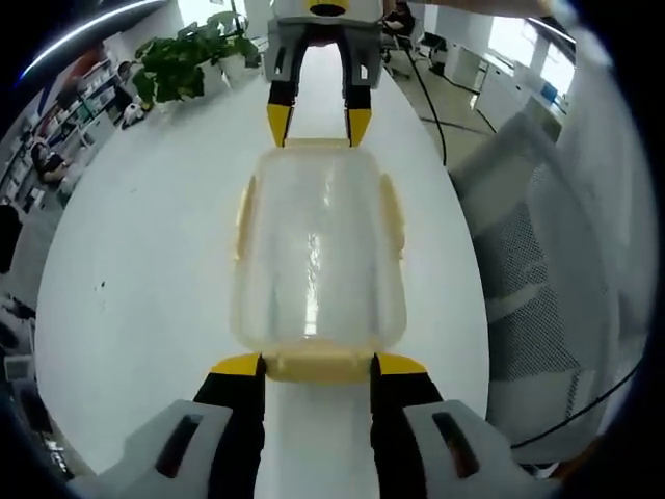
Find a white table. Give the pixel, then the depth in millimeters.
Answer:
(144, 260), 254 millimeters

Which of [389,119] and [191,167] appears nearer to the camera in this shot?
[191,167]

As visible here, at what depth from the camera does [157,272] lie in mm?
244

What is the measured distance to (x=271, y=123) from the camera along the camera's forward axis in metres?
0.164

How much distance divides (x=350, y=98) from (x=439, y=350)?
0.849 ft

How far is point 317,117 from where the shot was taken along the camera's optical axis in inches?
14.67

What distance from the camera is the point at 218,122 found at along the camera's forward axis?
1.307 feet

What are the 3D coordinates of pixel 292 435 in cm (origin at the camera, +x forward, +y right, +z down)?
(16.3, -3.6, 18.5)

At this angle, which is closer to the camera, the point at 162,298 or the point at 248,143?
the point at 162,298

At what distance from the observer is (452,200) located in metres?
0.280

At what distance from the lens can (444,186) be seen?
11.48 inches

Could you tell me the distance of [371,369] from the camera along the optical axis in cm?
9.5

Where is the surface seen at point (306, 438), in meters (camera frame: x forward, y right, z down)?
(0.162, -0.023, 0.187)

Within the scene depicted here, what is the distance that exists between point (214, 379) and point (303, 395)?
14.2 centimetres

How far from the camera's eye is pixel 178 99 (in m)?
0.444

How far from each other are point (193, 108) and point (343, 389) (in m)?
0.754

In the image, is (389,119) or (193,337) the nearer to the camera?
(193,337)

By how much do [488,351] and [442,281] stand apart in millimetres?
111
